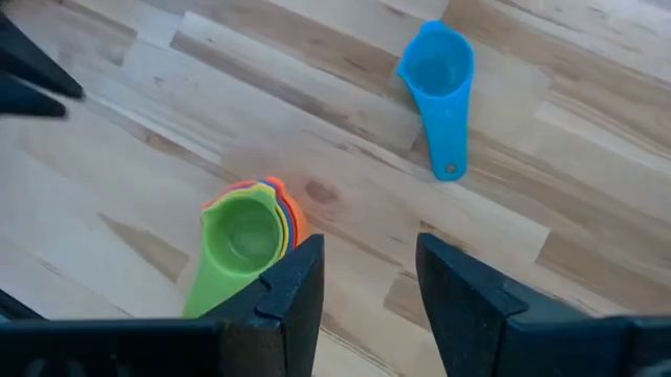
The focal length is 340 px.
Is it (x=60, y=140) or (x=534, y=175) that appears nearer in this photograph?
(x=534, y=175)

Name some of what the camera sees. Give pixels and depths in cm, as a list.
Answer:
- green cup (243, 236): 28.0 cm

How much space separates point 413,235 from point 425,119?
0.346 feet

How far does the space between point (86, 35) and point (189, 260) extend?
0.921 ft

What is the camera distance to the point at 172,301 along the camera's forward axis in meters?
0.339

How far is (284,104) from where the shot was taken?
341mm

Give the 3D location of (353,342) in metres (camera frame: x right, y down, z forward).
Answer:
(0.011, 0.143, 0.315)

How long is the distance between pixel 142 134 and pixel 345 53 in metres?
0.230

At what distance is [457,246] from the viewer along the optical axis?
0.311 meters

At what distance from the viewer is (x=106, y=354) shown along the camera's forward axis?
3.4 centimetres

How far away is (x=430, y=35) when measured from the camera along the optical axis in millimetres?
296

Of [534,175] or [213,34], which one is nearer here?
[534,175]

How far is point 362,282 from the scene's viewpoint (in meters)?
0.318

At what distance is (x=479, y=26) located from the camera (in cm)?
32.4

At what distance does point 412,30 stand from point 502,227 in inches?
8.15

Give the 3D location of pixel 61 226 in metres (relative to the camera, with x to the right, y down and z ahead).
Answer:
(-0.302, 0.040, 0.361)

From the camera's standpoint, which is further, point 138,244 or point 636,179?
point 138,244

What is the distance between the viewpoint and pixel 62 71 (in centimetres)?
20.1
